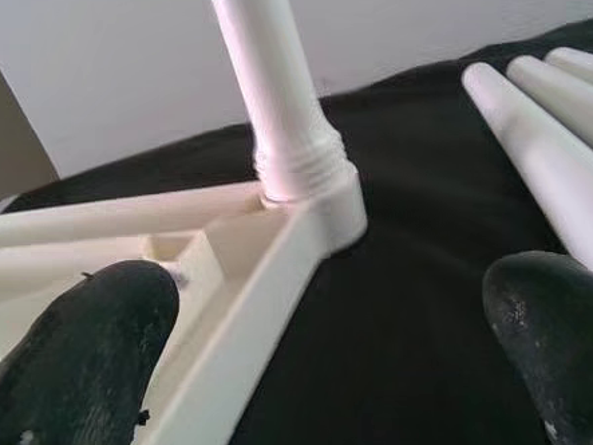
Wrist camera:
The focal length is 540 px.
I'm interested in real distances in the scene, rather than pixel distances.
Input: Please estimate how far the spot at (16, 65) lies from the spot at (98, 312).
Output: 61.8 centimeters.
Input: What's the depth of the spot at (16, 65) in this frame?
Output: 59.4 centimeters.
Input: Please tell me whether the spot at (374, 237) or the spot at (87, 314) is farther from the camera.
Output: The spot at (374, 237).
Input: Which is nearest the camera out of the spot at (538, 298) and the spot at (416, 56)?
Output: The spot at (538, 298).
